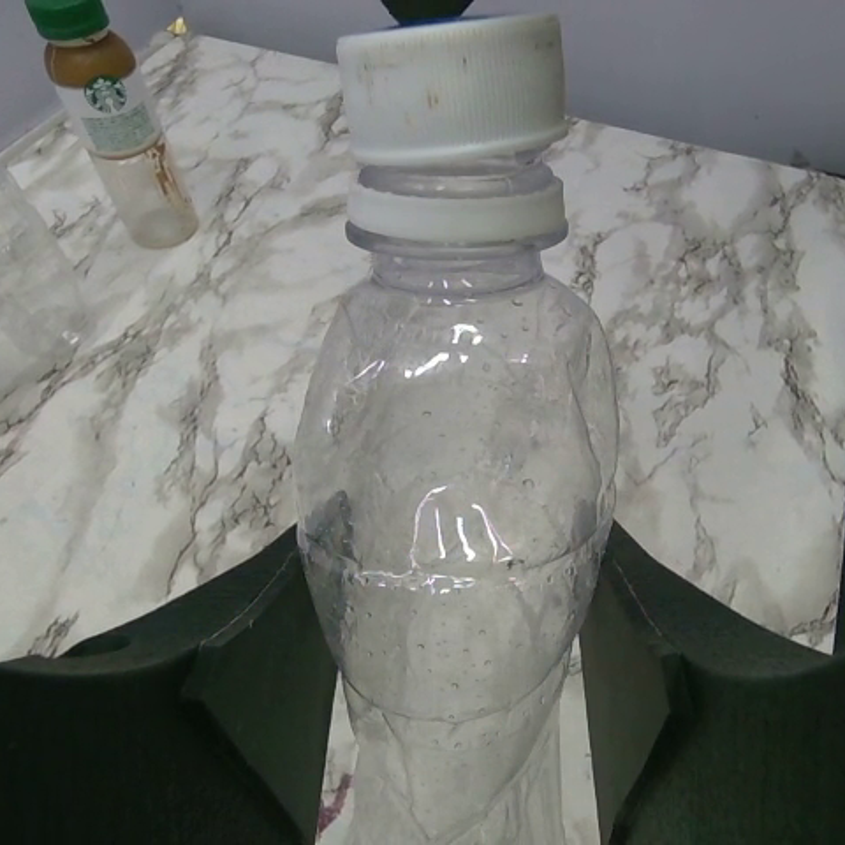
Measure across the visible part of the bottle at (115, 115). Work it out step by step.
Real size ≈ 5.1 cm
Edge pixels: (78, 133), (150, 100)
Size in pixels = √((150 − 78)² + (133 − 100)²) = 79 px
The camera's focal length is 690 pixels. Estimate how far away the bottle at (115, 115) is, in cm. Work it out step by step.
Distance = focal length × real size ÷ size in pixels = 690 × 5.1 ÷ 79 = 44.5 cm
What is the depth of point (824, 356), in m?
0.476
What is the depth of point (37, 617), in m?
0.360
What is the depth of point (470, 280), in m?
0.093
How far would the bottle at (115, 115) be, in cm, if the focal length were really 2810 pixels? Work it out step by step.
Distance = focal length × real size ÷ size in pixels = 2810 × 5.1 ÷ 79 = 181.4 cm
